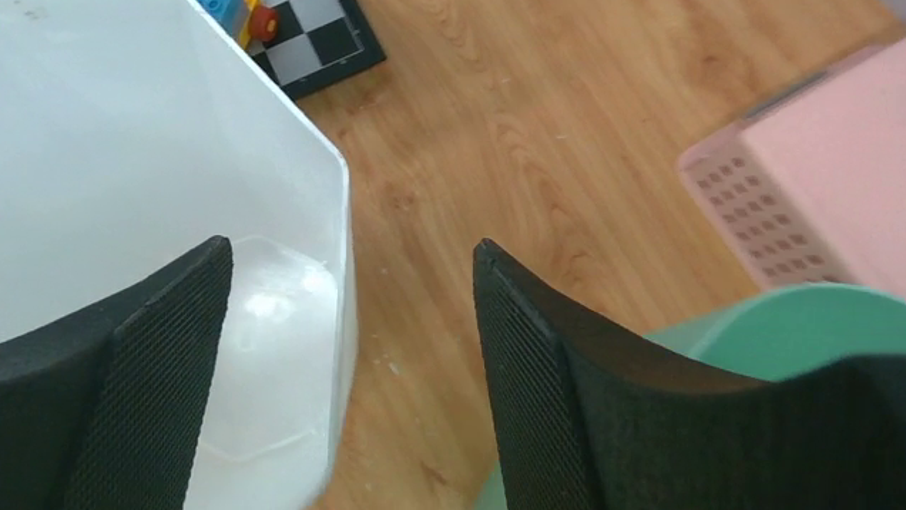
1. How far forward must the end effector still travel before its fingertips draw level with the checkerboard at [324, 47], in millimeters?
318 mm
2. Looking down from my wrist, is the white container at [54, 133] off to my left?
Yep
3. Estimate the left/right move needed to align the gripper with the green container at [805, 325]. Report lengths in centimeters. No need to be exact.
Right 14 cm
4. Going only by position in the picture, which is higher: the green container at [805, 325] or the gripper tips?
The gripper tips
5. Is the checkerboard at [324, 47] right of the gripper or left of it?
Left
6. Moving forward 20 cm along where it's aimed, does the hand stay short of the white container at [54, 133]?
Nope
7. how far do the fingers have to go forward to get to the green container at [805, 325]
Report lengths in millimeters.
8 mm
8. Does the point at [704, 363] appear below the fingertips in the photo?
Yep
